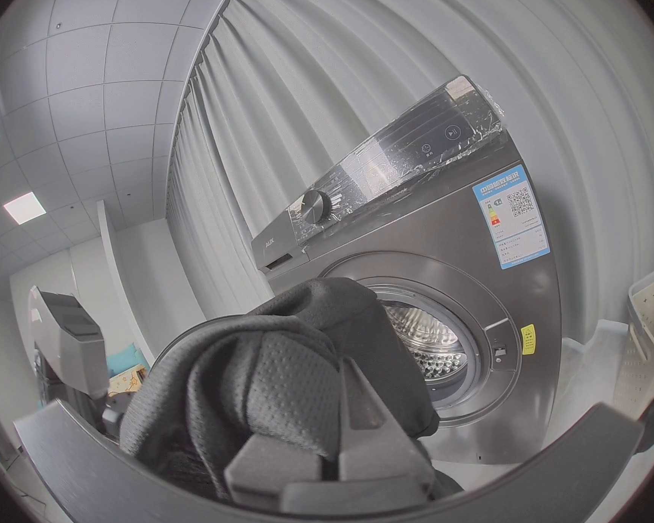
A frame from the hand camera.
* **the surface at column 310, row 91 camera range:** 68.8 cm
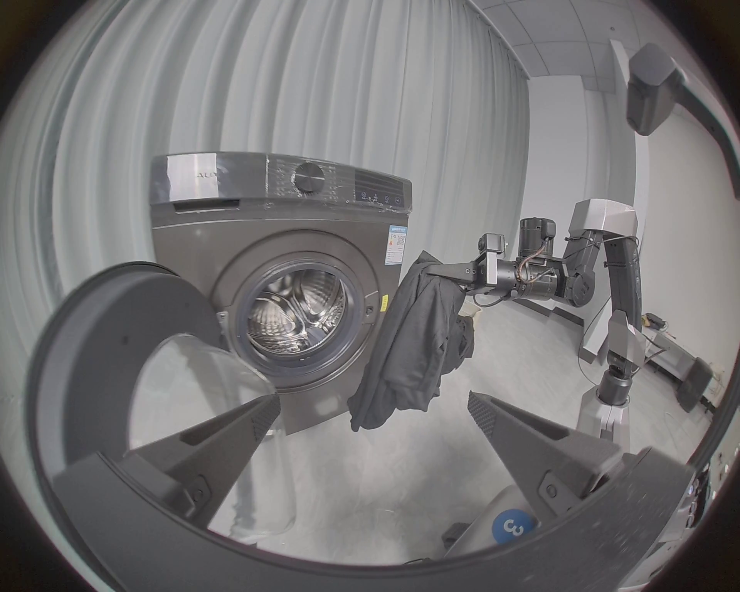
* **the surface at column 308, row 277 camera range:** 75.6 cm
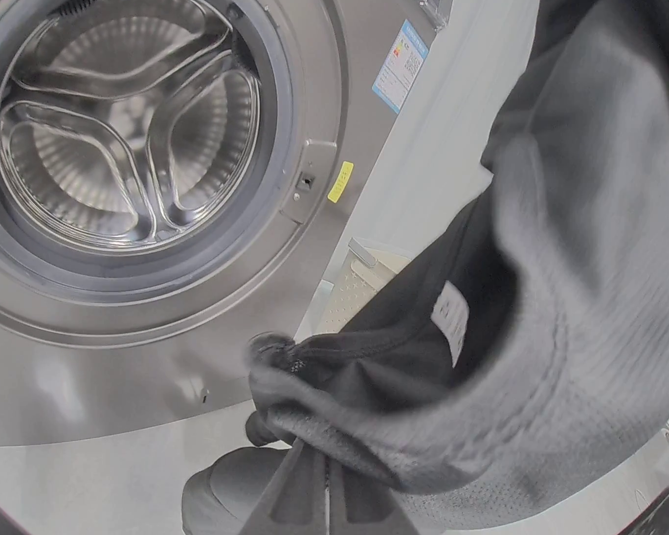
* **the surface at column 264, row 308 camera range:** 36.1 cm
